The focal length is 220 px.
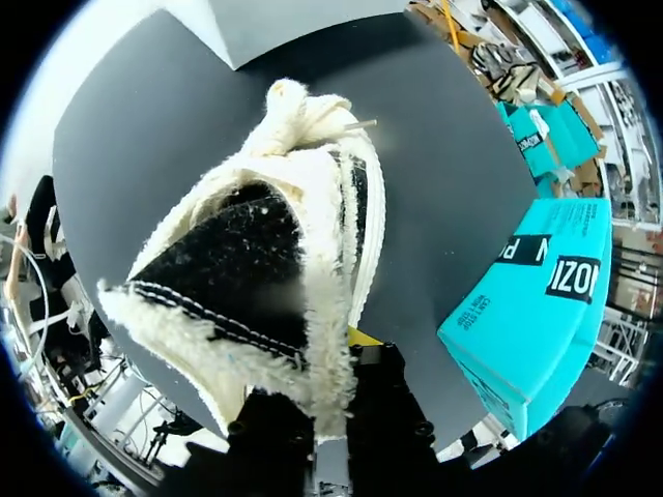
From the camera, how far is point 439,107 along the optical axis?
8.11 inches

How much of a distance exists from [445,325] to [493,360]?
87 millimetres

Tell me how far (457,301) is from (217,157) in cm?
31.6

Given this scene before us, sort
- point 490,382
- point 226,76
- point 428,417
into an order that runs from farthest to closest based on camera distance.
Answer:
1. point 428,417
2. point 226,76
3. point 490,382

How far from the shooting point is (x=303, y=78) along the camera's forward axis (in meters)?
0.182

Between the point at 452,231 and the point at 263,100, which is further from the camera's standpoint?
the point at 452,231

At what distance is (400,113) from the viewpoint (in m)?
0.201

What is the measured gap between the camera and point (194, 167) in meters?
0.177

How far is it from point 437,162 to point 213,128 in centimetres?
24.3

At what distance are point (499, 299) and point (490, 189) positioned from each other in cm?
14.2

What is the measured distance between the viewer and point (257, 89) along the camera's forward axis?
0.579ft

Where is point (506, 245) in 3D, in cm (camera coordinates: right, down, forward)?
(24.3, -0.1, 23.7)

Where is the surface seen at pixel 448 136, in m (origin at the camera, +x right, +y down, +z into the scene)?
(0.137, -0.132, 0.211)

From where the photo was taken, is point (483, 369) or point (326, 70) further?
point (326, 70)

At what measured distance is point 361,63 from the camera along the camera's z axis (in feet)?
0.615

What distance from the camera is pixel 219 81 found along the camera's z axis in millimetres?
167

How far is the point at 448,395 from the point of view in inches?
10.24
